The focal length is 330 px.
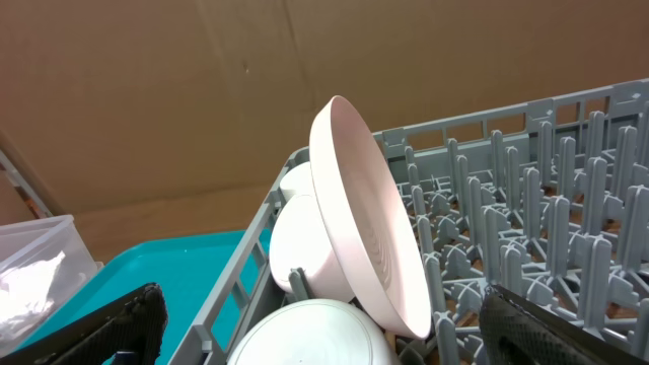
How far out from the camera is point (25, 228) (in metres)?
0.521

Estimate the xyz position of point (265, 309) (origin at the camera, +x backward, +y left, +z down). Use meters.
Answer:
(-0.294, 0.051, 0.115)

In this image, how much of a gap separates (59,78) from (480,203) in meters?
0.827

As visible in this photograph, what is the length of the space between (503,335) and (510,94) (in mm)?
542

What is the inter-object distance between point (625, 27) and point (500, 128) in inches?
8.43

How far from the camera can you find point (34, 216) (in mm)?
930

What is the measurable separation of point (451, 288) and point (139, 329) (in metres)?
0.284

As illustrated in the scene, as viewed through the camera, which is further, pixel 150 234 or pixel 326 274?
pixel 150 234

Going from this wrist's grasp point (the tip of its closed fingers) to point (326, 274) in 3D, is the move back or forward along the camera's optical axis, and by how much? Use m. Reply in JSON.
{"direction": "forward", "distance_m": 0.177}

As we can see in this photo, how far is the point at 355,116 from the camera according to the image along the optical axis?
288 millimetres

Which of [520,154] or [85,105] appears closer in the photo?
[520,154]

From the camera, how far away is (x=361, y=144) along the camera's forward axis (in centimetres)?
30.3

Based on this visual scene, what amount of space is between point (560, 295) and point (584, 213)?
9.5cm

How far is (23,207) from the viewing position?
0.920m

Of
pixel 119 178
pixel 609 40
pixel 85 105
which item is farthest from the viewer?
pixel 119 178

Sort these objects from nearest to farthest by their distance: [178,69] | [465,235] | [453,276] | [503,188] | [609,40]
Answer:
[453,276], [465,235], [503,188], [609,40], [178,69]

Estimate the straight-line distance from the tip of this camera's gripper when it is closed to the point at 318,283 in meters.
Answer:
0.185

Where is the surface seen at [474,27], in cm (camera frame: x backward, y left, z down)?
(-49.0, -22.8, -23.0)

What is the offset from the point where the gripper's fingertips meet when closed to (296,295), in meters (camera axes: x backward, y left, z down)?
(-0.181, 0.021, 0.061)

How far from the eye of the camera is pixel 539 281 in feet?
0.935

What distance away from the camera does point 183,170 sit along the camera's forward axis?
73.0 cm

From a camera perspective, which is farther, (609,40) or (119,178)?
(119,178)

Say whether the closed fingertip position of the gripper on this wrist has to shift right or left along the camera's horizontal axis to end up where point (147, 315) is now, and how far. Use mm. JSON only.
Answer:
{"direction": "left", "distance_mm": 45}

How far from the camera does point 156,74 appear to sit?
0.628 meters

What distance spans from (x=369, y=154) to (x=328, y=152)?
132mm

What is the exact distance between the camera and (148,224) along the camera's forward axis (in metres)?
0.658

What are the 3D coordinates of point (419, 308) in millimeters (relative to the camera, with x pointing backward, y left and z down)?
(-258, -77, 100)
